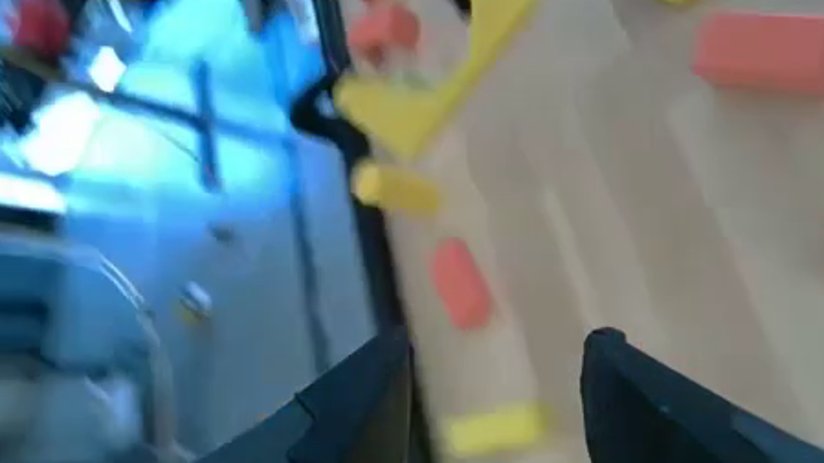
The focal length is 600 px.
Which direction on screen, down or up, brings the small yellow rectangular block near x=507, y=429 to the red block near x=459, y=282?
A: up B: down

A

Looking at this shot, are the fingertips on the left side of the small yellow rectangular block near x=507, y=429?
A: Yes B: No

A

